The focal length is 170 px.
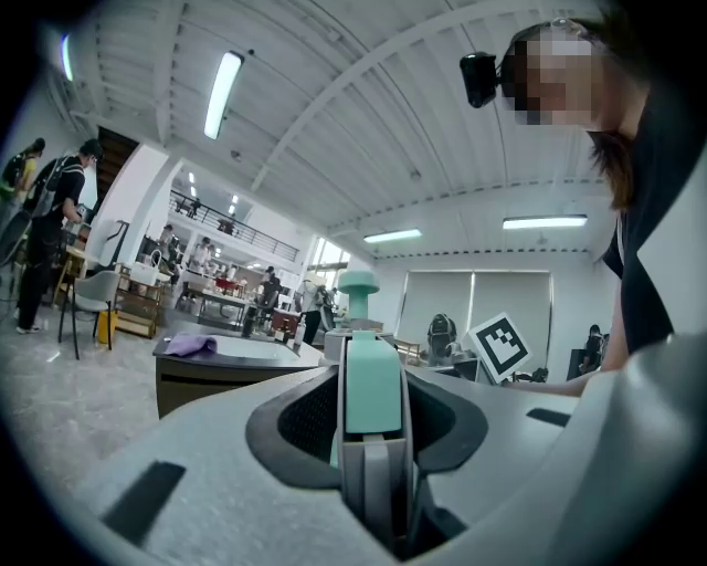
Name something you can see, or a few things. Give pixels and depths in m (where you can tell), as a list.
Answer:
- cloth (190,346)
- worktop (222,370): 0.426 m

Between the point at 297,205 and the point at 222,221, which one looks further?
the point at 222,221

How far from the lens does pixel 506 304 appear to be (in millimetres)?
2929

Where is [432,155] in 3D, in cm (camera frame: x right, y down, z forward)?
(84.8, -145.4, 154.8)

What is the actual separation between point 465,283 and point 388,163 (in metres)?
3.22

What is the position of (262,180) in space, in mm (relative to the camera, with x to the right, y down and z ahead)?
(-1777, -1885, 2570)

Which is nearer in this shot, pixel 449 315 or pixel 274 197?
pixel 274 197

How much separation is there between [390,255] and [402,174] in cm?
306.6

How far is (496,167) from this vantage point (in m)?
1.36

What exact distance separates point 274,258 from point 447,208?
632.7cm

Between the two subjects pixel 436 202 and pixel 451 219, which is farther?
pixel 451 219

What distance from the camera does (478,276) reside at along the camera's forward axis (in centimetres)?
343.8

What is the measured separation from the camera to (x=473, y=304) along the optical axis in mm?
3393

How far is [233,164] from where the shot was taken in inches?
84.70

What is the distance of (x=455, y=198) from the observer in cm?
202.9

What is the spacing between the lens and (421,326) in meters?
4.09

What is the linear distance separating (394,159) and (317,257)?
510.3 cm

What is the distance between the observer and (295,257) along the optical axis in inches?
270.57
